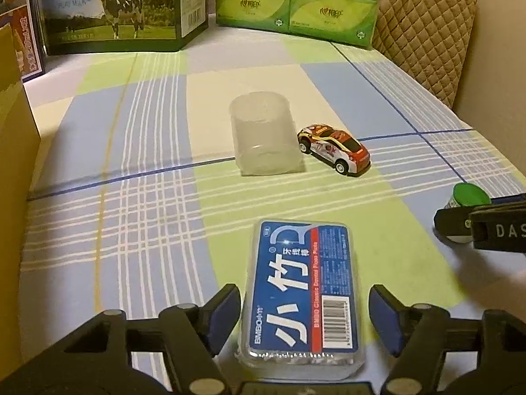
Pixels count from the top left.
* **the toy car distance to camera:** 10.4in
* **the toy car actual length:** 2.5in
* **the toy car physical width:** 1.1in
